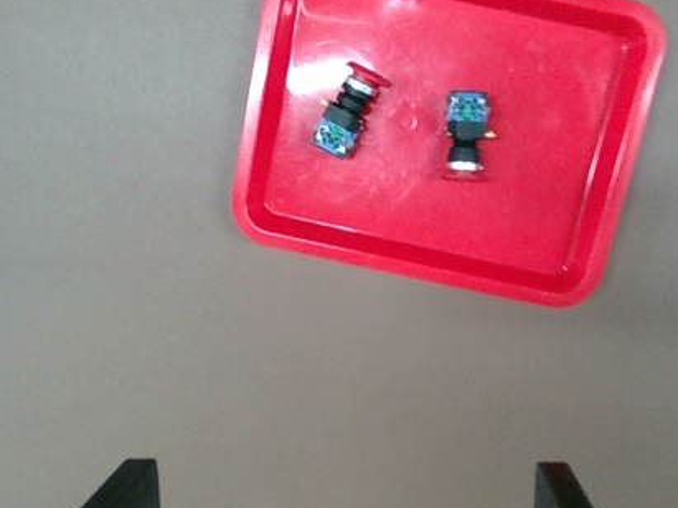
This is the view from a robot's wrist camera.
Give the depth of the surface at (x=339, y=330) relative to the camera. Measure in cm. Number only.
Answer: 61.7
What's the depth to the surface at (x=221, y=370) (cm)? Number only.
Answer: 64.0
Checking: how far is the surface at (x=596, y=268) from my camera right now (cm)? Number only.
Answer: 54.4
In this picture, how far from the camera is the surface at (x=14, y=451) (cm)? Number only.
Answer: 68.7
